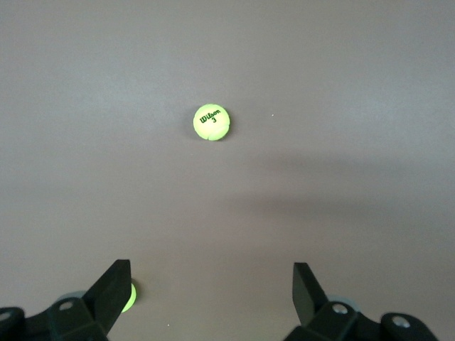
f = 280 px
**Question:** Please work out how wide the tennis ball located at (210, 122) is. Measure in centimetres. No need to be exact.
**Answer:** The tennis ball located at (210, 122): about 7 cm.

